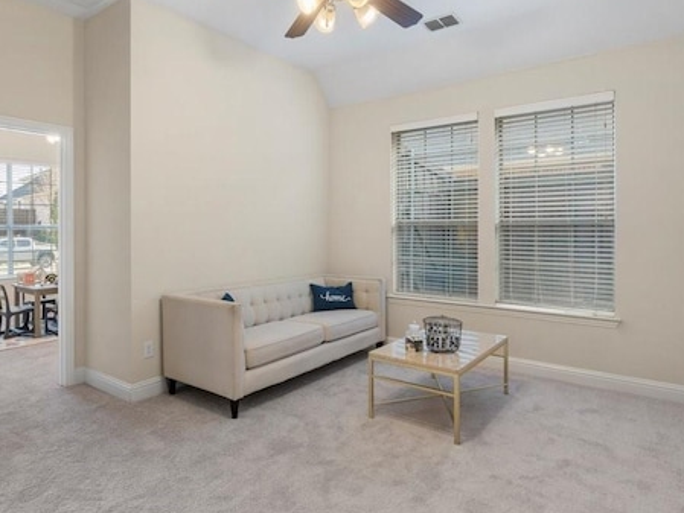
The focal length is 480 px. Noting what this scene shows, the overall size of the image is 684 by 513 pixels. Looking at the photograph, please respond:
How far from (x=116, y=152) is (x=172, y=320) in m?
1.41

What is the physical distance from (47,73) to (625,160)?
4.79 metres

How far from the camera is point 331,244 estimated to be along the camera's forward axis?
19.0 ft

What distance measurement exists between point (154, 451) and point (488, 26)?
14.0 feet

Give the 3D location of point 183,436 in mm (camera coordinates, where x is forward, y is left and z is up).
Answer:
(3067, 1038, -1166)

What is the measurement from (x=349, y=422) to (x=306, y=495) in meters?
0.94

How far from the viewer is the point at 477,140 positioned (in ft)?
15.8

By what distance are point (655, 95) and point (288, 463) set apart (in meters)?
3.90

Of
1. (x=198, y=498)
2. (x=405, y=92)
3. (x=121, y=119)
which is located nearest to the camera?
(x=198, y=498)

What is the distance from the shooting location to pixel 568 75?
4.31 meters

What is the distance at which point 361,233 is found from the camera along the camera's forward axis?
5.56 m

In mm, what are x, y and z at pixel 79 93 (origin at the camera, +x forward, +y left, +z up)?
(3826, 2257, 1403)

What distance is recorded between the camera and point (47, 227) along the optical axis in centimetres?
771

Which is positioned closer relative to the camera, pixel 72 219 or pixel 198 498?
pixel 198 498

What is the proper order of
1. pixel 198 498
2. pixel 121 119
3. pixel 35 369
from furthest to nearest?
pixel 35 369 > pixel 121 119 > pixel 198 498

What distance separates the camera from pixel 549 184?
14.9 ft

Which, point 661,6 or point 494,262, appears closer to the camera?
point 661,6

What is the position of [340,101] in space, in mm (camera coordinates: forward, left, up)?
(5559, 33, 1835)

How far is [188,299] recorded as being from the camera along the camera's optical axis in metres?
3.59

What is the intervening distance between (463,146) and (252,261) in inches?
96.1

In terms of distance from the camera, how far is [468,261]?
5.01 meters

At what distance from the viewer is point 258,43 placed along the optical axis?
4445 millimetres

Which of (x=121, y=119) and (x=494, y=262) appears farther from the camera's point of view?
(x=494, y=262)
